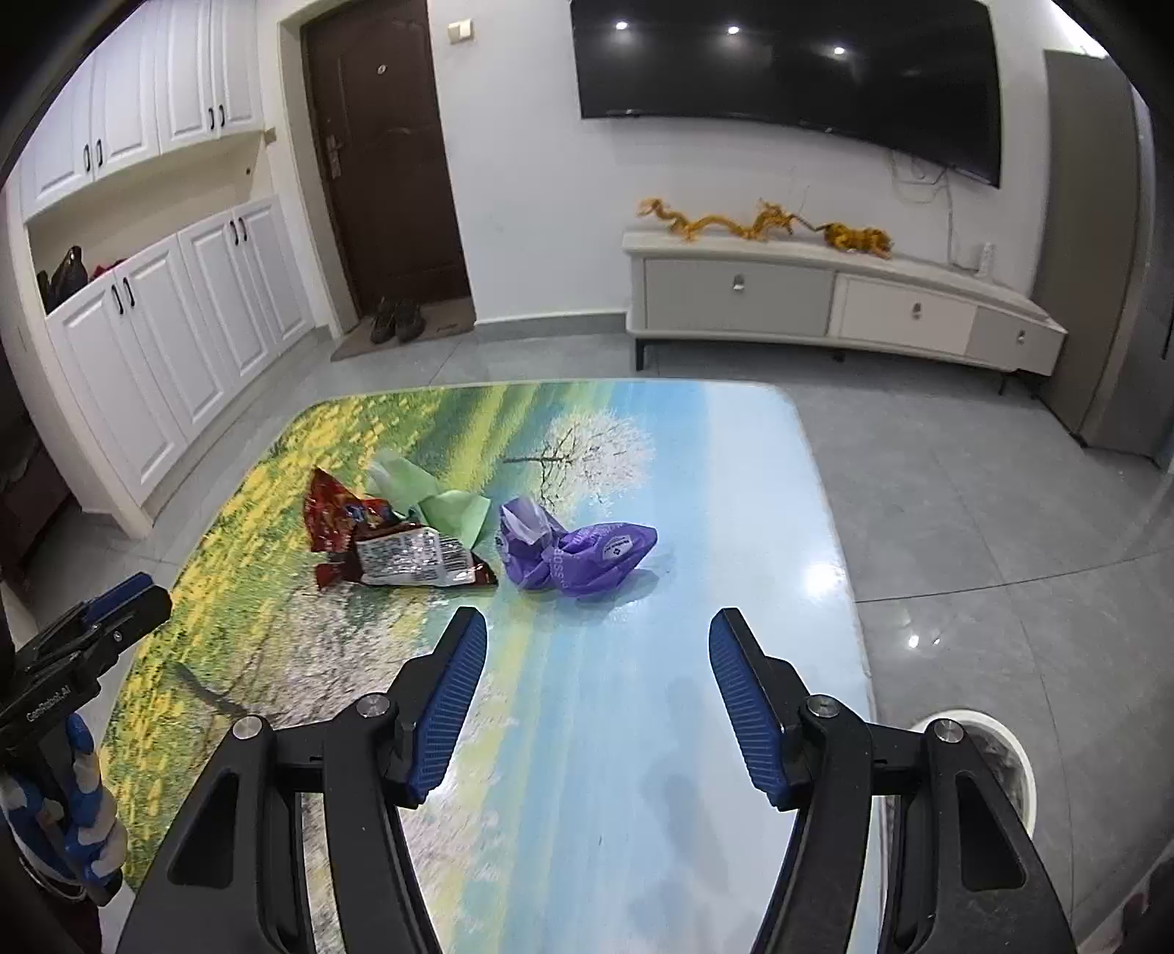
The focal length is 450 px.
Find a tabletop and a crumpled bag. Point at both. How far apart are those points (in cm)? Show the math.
Tabletop: at (734, 514), depth ≈ 30.7 cm
Crumpled bag: at (587, 558), depth ≈ 25.3 cm
Offset across the image ≈ 10.4 cm
Depth offset = 30.7 − 25.3 = 5.4 cm
Distance = √(offset across the image² + depth offset²) = √(10.4² + 5.4²) = 11.7 cm
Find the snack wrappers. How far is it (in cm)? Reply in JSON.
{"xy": [395, 539], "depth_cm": 26.9}
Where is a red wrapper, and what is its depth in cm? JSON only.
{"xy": [333, 514], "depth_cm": 29.3}
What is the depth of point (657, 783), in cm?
18.6
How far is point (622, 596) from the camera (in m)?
0.27
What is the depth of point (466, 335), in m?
1.77
